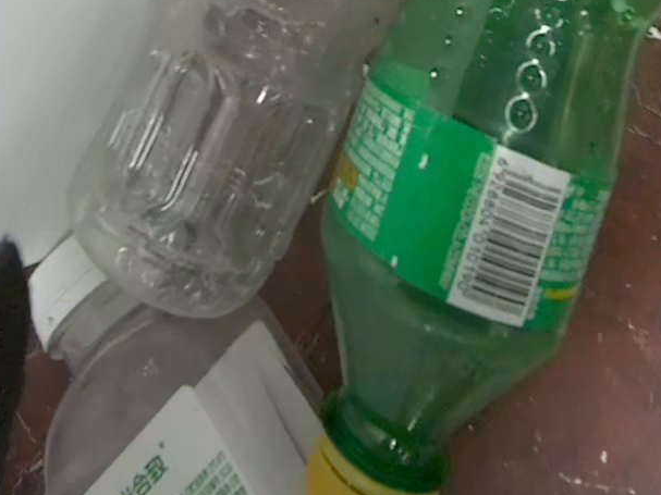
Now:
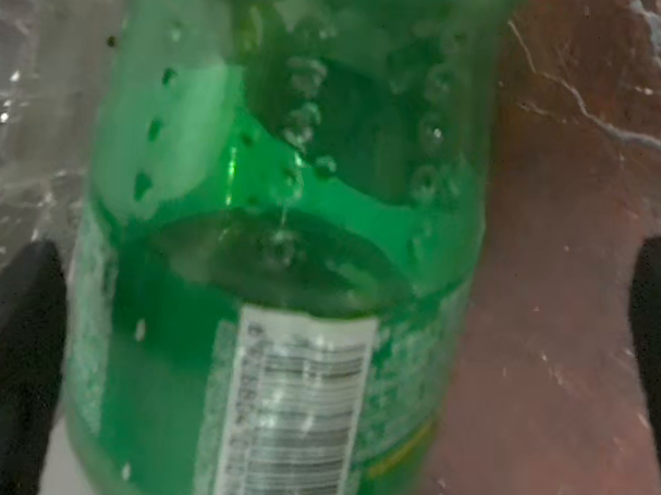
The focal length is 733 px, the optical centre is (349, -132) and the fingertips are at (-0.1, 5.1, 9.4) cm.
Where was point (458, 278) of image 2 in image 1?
[608, 183]
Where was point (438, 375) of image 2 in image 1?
[586, 253]
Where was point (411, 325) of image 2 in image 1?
[584, 194]
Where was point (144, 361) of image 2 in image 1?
[422, 181]
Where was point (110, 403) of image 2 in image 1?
[389, 215]
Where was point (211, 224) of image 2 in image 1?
[480, 98]
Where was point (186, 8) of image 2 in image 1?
out of view
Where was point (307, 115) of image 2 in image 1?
[545, 45]
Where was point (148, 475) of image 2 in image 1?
[411, 262]
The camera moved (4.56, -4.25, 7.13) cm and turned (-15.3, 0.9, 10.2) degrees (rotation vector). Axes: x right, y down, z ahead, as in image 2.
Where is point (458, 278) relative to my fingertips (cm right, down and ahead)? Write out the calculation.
Match in image 1: (608, 183)
Lens distortion: small
Corrected for the turn = (608, 183) rotated by (15.3, -0.9, -10.2) degrees = (610, -75)
Shift in y = -75 − 278 = -353 px
Pixels from centre = -75 − (-132) = 57 px
Depth = (focal length × move down − pixels from centre × move ahead) ÷ shift = (733 × (-4.25) − 57 × 7.13) ÷ (-353) = (-3115.25 − 406.41) ÷ (-353) = -3521.66 ÷ (-353) = 10.0 cm
Right of the camera ≈ 1.5 cm
Down from the camera ≈ 5.2 cm
From the fingertips = (right, down, depth) − fingertips = (1.5, 5.2, 10.0) − (-0.1, 5.1, 9.4) = (1.6, 0.1, 0.6) cm
Between the fingers? yes
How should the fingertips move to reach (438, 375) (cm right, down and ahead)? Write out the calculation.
Match in image 1: (586, 253)
Lens distortion: small
Corrected for the turn = (586, 253) rotated by (15.3, -0.9, -10.2) degrees = (595, -12)
Shift in y = -12 − 375 = -387 px
Pixels from centre = -12 − (-132) = 120 px
Depth = (focal length × move down − pixels from centre × move ahead) ÷ shift = (733 × (-4.25) − 120 × 7.13) ÷ (-387) = (-3115.25 − 855.6) ÷ (-387) = -3970.85 ÷ (-387) = 10.3 cm
Right of the camera ≈ 1.2 cm
Down from the camera ≈ 6.7 cm
From the fingertips = (right, down, depth) − fingertips = (1.2, 6.7, 10.3) − (-0.1, 5.1, 9.4) = (1.3, 1.6, 0.9) cm
Between the fingers? no
